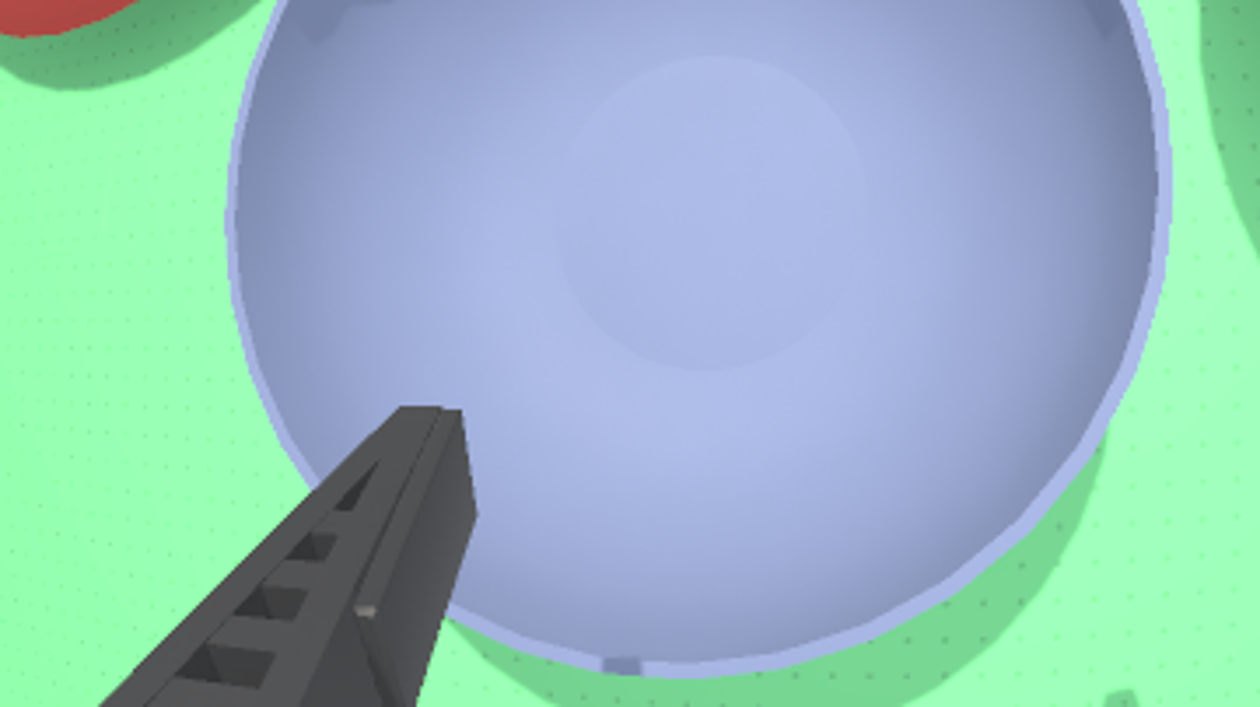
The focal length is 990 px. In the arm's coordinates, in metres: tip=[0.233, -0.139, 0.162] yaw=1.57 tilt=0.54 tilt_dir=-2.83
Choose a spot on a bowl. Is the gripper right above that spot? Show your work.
Bowl: at (708, 194)
Spot straight below the gripper: (906, 421)
Offset right in the image ≈ -0.044 m
Offset up in the image ≈ 0.052 m
Image right, in the arm's axes = (cos(yaw), sin(yaw)) = (cos(1.57), sin(1.57)) = (0.001, 1.000)
Image up, in the arm's axes = (-sin(yaw), cos(yaw)) = (-1.000, 0.001)
Move = offset right × image right + offset up × image up = -0.044 × (0.001, 1.000) + 0.052 × (-1.000, 0.001) = (-0.052, -0.044) m
Target = tip + move = (0.233, -0.139) + (-0.052, -0.044) = (0.181, -0.183) m
Distance to move = √((-0.052)² + (-0.044)²) = 0.068 m
Lined up (within 0.02 m)? 0.068 ≥ 0.02, so no
